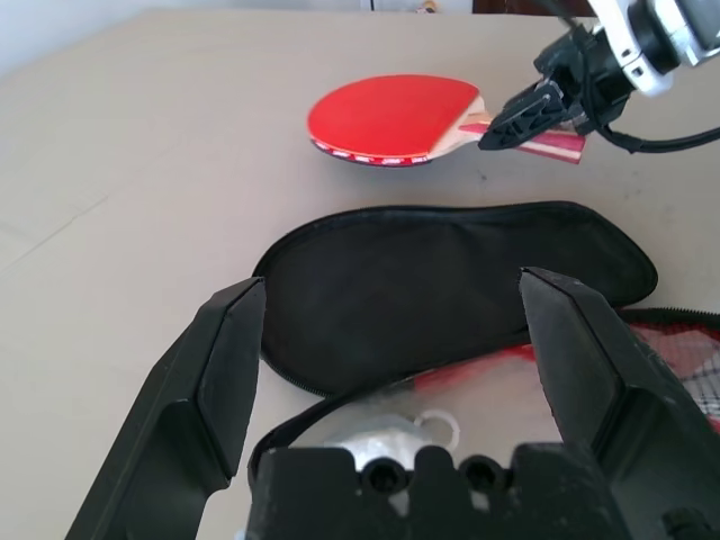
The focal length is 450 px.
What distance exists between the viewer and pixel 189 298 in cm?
34.6

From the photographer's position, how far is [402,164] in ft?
1.277

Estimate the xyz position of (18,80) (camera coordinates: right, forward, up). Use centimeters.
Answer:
(-57.0, 73.2, 31.9)

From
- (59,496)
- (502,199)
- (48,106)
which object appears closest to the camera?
(59,496)

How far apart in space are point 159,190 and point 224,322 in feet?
1.370

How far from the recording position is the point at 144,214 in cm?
43.2

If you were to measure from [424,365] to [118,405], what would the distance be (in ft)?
0.650

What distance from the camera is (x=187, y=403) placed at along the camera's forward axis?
76 mm

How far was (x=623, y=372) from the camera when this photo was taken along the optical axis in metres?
0.073

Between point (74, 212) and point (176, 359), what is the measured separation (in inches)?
17.61

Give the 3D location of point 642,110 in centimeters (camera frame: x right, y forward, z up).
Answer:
(30.3, 47.4, 17.4)

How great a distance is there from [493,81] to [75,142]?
0.536 m

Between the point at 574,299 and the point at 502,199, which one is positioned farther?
the point at 502,199

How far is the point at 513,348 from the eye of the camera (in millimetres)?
274

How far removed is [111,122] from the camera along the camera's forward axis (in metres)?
0.588

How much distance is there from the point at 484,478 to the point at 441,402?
0.208 metres

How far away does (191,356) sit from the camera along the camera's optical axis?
0.278 feet

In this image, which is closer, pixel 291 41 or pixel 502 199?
pixel 502 199

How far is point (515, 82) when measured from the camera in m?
0.556

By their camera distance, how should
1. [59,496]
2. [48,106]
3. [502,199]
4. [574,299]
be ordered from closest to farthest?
[574,299] < [59,496] < [502,199] < [48,106]

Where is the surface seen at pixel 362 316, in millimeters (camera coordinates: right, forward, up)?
(1, 303, -30)

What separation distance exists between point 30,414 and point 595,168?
1.588 ft

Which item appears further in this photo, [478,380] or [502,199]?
[502,199]
